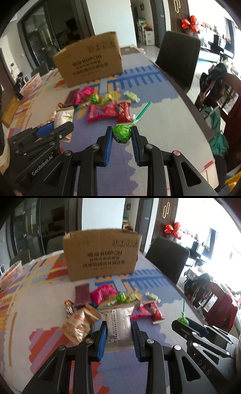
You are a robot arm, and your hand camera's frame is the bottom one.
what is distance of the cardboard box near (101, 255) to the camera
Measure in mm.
Approximately 245 mm.
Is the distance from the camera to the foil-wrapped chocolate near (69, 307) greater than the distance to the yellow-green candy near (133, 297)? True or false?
False
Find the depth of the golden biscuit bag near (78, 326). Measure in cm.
Roughly 13.7 cm from the viewpoint.
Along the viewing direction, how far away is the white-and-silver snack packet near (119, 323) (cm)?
Roughly 10.8 cm.
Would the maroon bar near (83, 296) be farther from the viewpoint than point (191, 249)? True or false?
False
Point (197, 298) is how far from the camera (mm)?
The camera is 431 mm from point (197, 298).
